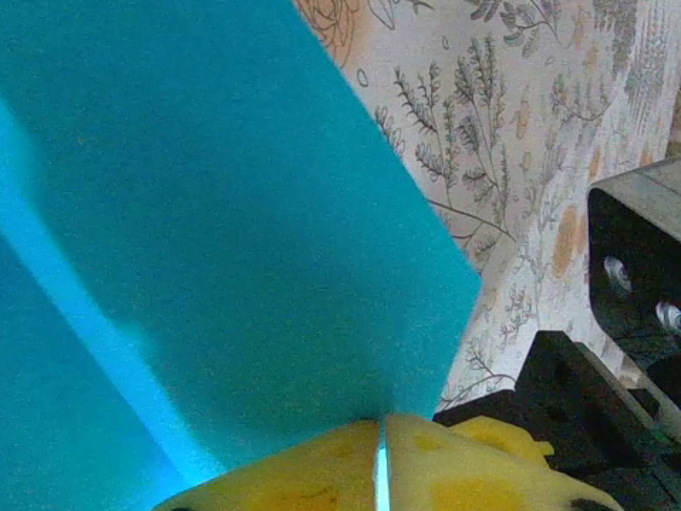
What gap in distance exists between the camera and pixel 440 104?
145 mm

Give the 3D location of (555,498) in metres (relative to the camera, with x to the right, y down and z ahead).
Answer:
(0.025, 0.028, 0.064)

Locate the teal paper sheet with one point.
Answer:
(198, 182)

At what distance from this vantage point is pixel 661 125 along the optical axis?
1.593 feet

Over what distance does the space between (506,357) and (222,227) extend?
0.650 ft

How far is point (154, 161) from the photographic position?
0.206 ft

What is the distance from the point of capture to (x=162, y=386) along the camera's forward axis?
0.08m

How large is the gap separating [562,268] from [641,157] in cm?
20.2

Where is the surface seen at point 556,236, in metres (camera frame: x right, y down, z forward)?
(0.106, -0.009, 0.266)

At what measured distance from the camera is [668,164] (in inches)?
4.39

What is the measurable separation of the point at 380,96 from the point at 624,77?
0.877 ft

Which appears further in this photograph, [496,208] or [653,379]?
[496,208]

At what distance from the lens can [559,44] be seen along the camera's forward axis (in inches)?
8.38

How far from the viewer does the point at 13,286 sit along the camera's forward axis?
67 mm

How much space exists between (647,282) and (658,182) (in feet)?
0.07

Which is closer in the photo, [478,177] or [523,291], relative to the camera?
[478,177]

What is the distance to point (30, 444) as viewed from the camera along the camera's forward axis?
0.239 ft

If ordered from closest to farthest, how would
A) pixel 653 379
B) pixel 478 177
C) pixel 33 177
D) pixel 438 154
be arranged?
pixel 33 177, pixel 653 379, pixel 438 154, pixel 478 177
